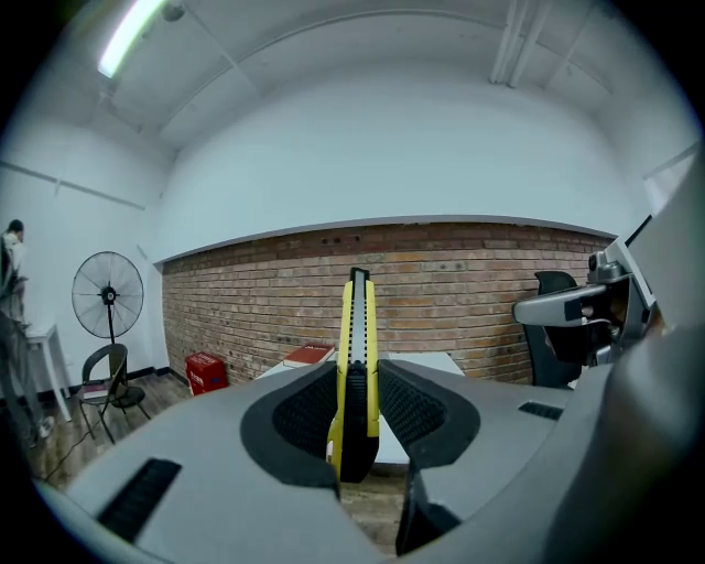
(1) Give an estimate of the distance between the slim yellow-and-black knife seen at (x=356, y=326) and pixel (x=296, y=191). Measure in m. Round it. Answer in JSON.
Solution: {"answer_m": 0.93}
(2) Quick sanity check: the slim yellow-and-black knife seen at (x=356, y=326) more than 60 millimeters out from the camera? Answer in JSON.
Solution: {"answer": true}
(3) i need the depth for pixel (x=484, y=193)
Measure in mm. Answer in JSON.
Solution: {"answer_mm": 628}
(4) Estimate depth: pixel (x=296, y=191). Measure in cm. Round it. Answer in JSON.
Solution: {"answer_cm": 82}
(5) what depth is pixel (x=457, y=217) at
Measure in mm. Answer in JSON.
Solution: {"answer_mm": 686}
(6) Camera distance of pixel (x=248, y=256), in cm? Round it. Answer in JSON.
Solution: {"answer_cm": 103}
